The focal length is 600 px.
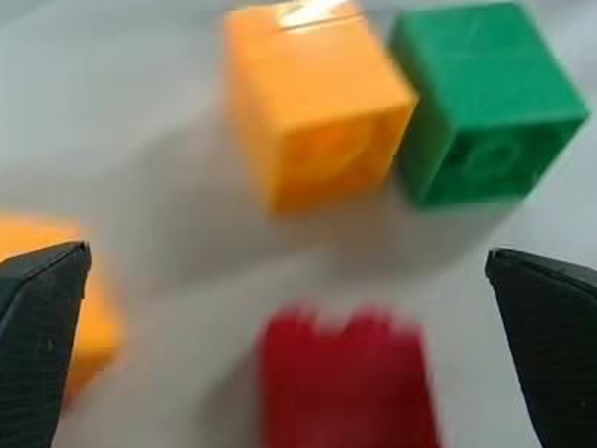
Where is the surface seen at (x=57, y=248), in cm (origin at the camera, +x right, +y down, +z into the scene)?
(-3.9, 0.4, 9.4)

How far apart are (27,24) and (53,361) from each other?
0.468 feet

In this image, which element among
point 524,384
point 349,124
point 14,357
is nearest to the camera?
point 14,357

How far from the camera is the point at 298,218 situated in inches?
6.02

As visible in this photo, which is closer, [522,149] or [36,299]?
[36,299]

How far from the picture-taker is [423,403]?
0.111m

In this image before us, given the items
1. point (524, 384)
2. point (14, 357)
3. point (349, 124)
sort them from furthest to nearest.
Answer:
point (349, 124) > point (524, 384) > point (14, 357)

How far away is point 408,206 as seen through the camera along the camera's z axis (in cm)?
15.8

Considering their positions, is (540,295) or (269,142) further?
(269,142)

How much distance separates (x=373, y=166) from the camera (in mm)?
153

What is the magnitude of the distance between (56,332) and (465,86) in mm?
109

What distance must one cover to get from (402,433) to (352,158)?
0.068 m

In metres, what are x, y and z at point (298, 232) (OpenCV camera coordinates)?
(0.000, 0.002, 0.151)

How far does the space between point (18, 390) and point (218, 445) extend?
5.7cm

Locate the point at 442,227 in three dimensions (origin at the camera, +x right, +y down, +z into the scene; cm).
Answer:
(3.7, 0.1, 15.5)

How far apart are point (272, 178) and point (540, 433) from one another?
8.2 centimetres

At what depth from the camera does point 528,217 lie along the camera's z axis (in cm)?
16.0

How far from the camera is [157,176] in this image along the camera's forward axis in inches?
6.10

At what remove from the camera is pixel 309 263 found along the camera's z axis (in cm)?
14.6

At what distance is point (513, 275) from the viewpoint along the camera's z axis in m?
0.100

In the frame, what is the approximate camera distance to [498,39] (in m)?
0.156

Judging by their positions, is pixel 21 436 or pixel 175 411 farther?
pixel 175 411
